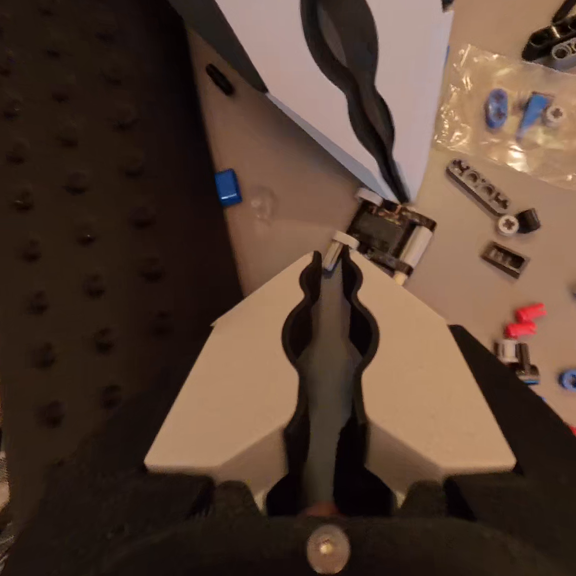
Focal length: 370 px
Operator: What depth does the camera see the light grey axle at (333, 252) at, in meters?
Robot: Somewhere near 0.153 m.
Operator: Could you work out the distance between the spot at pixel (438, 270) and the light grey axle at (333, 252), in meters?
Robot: Around 0.043 m.
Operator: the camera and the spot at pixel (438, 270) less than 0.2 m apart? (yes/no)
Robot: Yes.
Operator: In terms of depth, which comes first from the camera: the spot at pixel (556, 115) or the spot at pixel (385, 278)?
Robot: The spot at pixel (385, 278), I think.
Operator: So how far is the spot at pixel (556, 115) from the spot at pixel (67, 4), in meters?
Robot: Best guess: 0.215 m.
